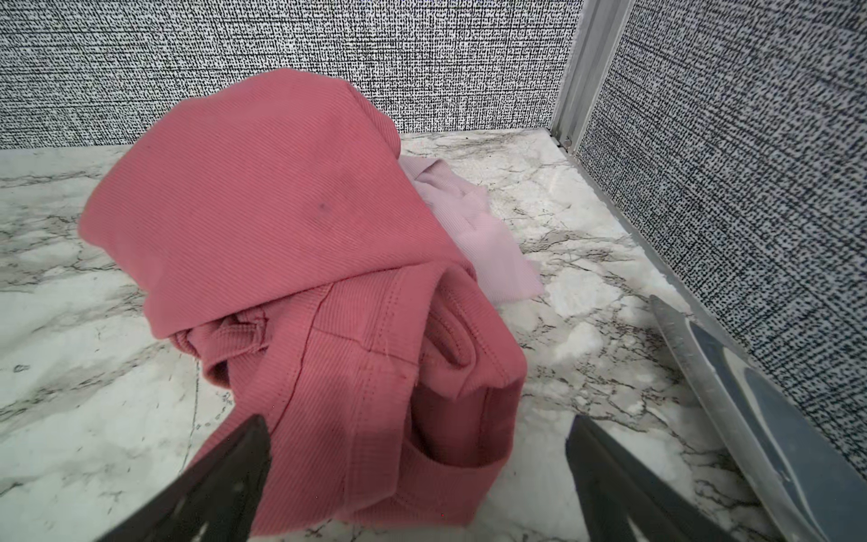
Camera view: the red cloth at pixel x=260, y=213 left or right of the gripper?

left

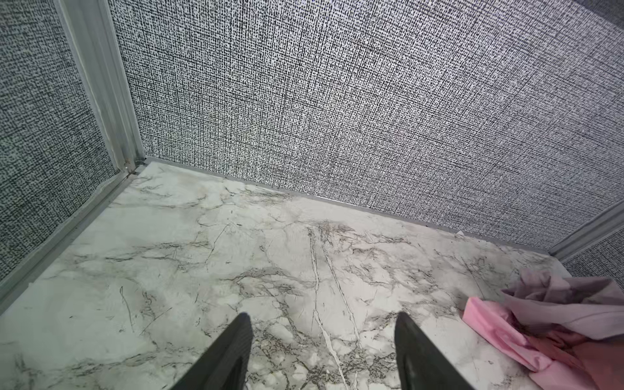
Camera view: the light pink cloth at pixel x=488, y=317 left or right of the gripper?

right

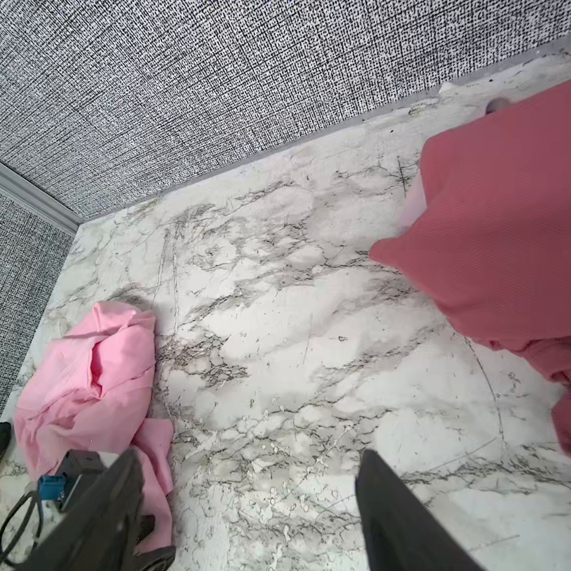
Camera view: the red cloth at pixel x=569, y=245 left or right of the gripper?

right

